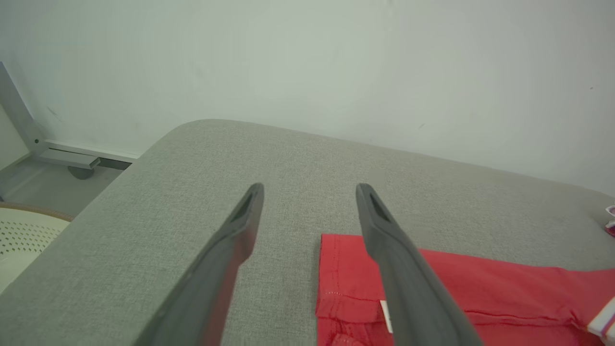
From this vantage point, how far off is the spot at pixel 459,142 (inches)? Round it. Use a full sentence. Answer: The camera sees the spot at pixel 459,142 at a depth of 25 inches.
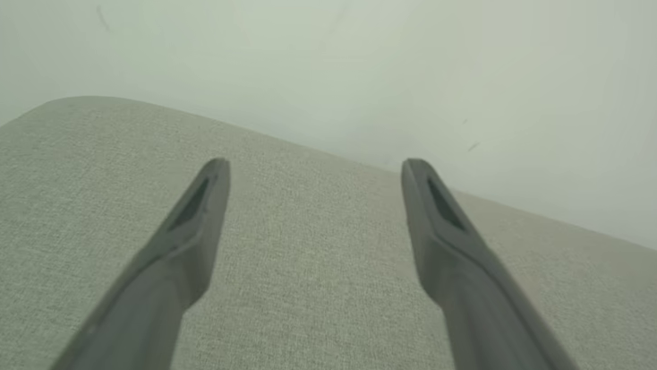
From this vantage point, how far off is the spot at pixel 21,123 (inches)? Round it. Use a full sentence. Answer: The camera sees the spot at pixel 21,123 at a depth of 15 inches.
